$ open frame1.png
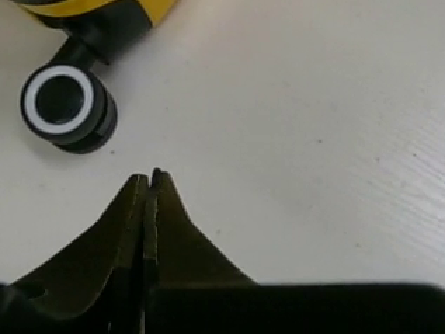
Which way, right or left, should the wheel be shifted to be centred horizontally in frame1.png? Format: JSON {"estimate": "right"}
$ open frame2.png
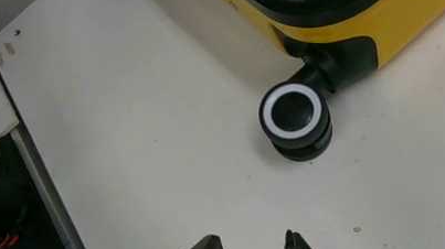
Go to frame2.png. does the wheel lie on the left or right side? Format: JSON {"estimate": "right"}
